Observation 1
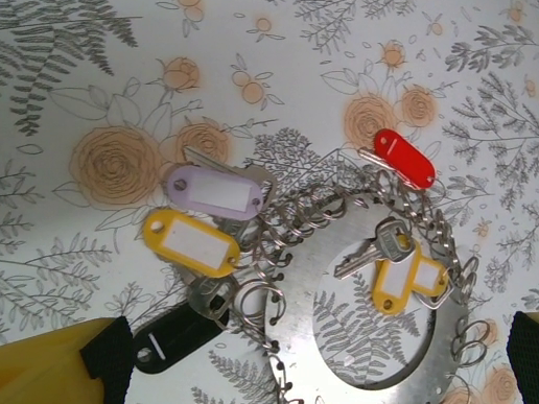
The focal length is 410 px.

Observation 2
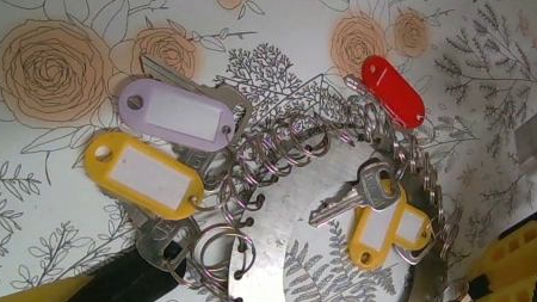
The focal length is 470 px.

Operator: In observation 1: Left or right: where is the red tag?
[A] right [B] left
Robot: [A]
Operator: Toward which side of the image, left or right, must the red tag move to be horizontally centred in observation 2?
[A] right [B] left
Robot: [B]
